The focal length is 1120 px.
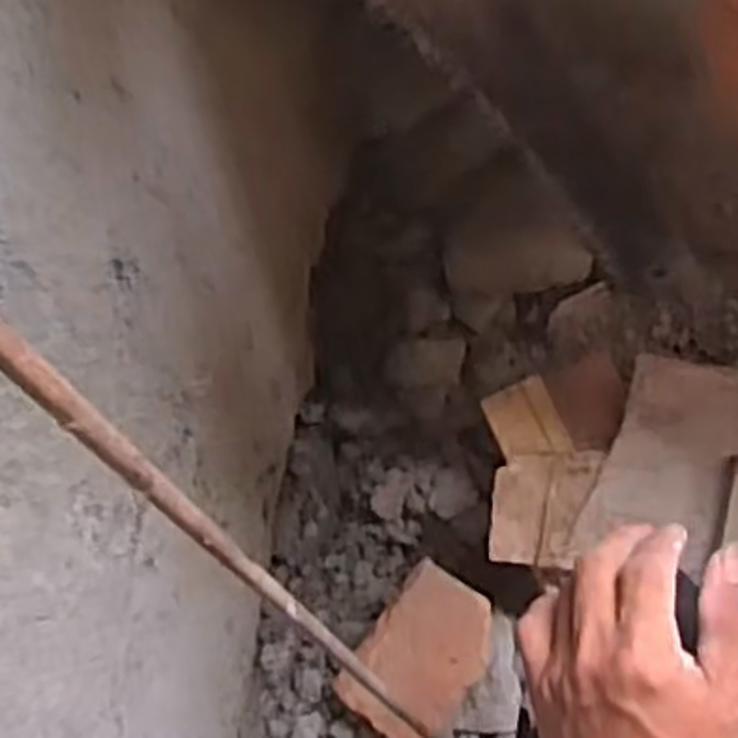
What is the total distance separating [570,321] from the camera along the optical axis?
2.676 ft

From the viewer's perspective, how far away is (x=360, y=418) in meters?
0.79

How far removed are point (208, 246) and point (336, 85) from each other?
200mm

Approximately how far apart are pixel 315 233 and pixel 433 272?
11.1cm

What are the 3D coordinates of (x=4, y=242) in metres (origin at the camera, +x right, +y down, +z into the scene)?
(-0.123, -0.042, 0.395)

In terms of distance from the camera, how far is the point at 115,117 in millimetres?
465

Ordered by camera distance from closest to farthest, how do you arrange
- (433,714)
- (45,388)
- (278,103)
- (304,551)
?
(45,388)
(278,103)
(433,714)
(304,551)

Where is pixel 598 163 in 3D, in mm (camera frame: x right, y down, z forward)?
(138, -122, 670)

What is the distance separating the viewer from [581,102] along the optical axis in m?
0.64

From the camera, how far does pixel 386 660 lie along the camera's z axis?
0.74 metres

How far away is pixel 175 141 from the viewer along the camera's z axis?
520mm

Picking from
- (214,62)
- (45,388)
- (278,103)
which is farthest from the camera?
(278,103)

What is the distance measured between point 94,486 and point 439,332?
0.38m

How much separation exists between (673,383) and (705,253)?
0.12 metres

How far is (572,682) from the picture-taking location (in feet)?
1.42

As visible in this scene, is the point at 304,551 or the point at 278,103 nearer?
the point at 278,103

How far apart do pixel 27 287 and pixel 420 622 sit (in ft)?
1.34

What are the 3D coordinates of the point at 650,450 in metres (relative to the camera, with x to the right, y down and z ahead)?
(0.187, 0.054, 0.725)

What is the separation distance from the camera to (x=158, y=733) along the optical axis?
59.6 cm

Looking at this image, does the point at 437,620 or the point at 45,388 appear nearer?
the point at 45,388

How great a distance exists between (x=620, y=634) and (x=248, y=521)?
0.34 metres

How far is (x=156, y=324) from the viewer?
52.9cm

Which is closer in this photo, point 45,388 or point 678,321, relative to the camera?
point 45,388
